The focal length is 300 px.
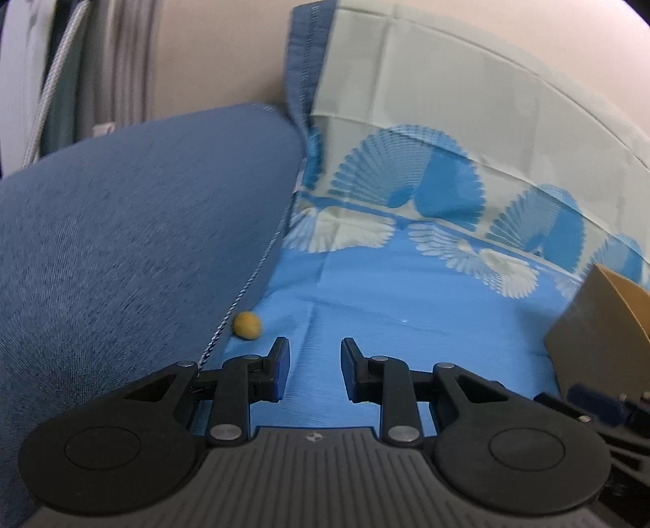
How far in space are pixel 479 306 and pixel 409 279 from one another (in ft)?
0.36

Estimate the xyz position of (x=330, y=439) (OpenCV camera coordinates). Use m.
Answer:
(0.003, 0.035, 0.056)

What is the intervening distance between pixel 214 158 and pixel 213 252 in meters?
0.09

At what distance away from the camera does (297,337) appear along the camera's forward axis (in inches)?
11.36

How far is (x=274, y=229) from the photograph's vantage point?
0.35 m

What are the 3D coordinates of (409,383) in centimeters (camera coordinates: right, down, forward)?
(2.9, 3.4, 8.6)

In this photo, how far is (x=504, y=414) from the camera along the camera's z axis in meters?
0.06

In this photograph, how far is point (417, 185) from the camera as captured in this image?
482mm

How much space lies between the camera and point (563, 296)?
433 millimetres

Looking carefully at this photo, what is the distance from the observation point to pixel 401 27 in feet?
1.24

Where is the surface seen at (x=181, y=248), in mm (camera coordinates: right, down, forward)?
(-76, -13, 159)

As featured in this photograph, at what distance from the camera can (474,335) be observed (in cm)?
32.6

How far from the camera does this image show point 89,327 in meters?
0.09

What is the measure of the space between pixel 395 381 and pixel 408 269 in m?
0.34

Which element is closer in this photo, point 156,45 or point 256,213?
point 256,213

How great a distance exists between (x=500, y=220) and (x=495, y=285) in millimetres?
150

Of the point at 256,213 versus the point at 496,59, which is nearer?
the point at 256,213

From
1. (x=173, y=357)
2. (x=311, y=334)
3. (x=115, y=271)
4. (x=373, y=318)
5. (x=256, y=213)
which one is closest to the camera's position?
(x=115, y=271)

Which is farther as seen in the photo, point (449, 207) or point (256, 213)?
point (449, 207)

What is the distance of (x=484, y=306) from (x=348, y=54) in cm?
45.3

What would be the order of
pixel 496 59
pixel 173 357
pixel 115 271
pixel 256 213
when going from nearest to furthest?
pixel 115 271
pixel 173 357
pixel 256 213
pixel 496 59

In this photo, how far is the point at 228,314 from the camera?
249mm

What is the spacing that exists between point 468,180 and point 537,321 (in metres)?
0.27
